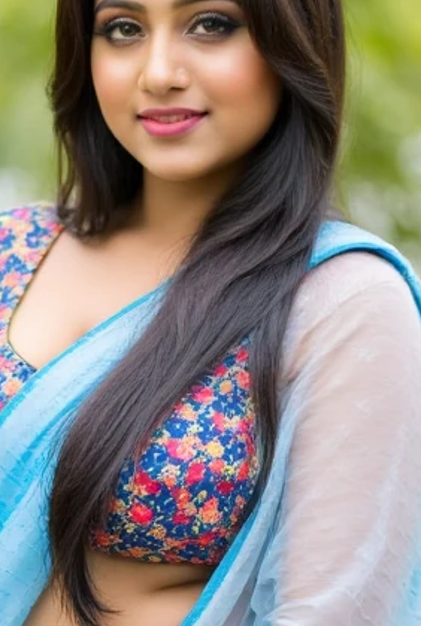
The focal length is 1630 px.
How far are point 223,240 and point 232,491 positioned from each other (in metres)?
0.33

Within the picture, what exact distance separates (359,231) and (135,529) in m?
0.46

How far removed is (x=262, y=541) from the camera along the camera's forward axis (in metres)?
1.90

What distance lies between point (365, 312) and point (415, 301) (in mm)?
104

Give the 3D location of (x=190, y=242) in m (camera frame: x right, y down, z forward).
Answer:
(-0.03, -0.09, 2.14)

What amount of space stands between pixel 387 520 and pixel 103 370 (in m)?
0.39

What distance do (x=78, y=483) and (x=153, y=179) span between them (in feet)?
1.70

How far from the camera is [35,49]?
635cm

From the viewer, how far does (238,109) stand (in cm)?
204

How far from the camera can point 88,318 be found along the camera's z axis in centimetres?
211

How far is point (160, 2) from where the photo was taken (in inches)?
79.5

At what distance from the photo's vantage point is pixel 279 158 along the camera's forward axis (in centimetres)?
209

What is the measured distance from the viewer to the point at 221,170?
216 centimetres

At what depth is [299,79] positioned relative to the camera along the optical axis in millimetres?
2033

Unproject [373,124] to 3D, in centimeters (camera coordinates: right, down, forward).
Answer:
(55, -63, 552)

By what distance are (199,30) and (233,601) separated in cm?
69

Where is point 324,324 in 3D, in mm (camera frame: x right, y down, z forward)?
(132, 13, 1909)

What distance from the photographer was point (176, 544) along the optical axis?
193 cm
